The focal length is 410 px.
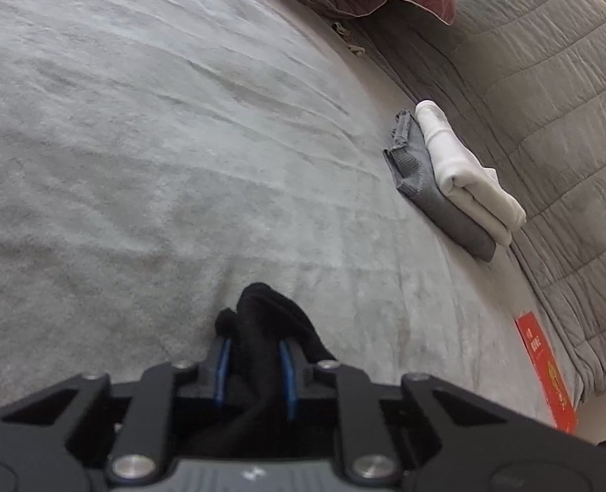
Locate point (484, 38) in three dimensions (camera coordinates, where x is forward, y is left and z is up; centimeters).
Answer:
(84.4, -45.8, 50.0)

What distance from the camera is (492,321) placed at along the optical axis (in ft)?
1.519

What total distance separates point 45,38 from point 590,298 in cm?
91.8

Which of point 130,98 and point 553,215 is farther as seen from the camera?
point 553,215

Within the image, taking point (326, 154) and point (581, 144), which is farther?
point (581, 144)

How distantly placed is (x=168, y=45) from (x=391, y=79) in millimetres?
747

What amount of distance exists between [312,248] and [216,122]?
0.104 meters

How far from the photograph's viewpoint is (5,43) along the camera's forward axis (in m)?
0.152

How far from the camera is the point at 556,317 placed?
2.299 ft

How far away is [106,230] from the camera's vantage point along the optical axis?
0.486 feet

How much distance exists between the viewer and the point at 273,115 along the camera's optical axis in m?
0.338

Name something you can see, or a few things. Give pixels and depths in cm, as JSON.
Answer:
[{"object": "grey bedspread", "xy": [38, 110], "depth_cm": 15.0}]

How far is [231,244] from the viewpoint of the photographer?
0.646 ft

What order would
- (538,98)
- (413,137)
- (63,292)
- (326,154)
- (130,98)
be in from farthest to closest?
(538,98)
(413,137)
(326,154)
(130,98)
(63,292)

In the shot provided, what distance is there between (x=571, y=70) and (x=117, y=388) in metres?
1.056

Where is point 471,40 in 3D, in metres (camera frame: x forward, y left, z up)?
(0.856, -0.424, 0.495)

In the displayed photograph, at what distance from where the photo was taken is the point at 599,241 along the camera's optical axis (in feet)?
2.233

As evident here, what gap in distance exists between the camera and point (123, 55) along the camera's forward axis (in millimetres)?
223
